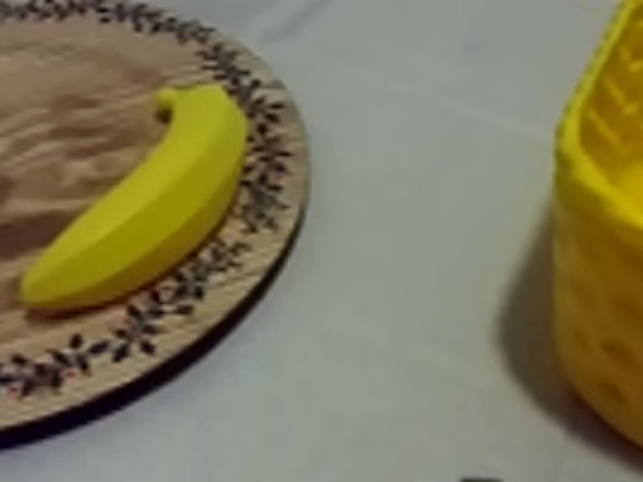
**Question:** What's the camera-distance offset of the point at x=341, y=15 beyond the point at x=125, y=454? (in mm) Return JSON.
**Answer:** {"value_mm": 228}

**Question:** What's the distance to the point at x=601, y=322 from the camera position? (in mm) Return JSON.
**Answer:** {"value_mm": 293}

**Question:** What margin of depth does the point at x=293, y=53 have over the toy banana at x=140, y=202? (in mm) Return JSON.
**Answer:** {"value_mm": 158}

**Question:** What's the camera's distance to the point at x=231, y=411? (in mm) Return JSON.
**Answer:** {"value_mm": 326}

